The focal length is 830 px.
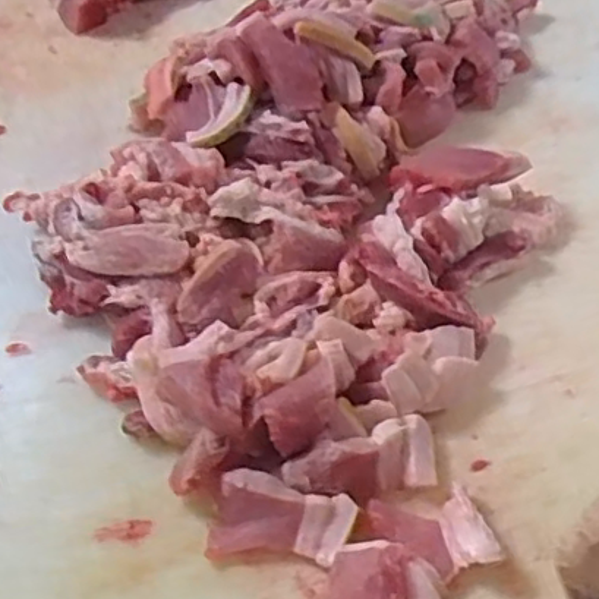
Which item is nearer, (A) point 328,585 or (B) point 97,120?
(A) point 328,585

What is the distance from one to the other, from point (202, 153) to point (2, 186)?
7.30 inches

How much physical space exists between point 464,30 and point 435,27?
0.026 m

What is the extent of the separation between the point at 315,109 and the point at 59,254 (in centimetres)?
20.1

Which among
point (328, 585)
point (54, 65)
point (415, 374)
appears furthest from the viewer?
point (54, 65)

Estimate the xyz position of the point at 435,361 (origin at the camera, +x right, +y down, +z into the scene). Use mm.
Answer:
(78, 35, 473)

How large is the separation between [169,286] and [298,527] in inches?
6.82

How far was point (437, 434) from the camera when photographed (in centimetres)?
46.8

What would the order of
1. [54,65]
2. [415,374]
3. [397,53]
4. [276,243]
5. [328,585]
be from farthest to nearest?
[54,65], [397,53], [276,243], [415,374], [328,585]

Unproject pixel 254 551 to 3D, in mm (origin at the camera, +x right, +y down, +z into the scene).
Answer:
(-23, 130, 424)

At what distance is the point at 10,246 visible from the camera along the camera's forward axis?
0.591 meters

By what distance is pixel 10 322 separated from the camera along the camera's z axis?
54.9cm

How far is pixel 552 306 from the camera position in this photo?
53.0 centimetres

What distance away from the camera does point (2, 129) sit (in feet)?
2.258

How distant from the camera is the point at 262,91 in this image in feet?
1.953

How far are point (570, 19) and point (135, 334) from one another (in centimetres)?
49.9

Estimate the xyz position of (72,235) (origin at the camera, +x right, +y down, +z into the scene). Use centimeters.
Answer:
(-15.0, -4.2, 55.0)

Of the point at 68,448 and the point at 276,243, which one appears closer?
the point at 68,448

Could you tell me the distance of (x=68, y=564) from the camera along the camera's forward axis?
1.406 feet

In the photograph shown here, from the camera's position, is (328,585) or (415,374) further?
(415,374)

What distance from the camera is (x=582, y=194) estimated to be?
598 mm

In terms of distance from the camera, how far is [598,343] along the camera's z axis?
51.0cm

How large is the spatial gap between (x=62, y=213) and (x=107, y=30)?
315 mm
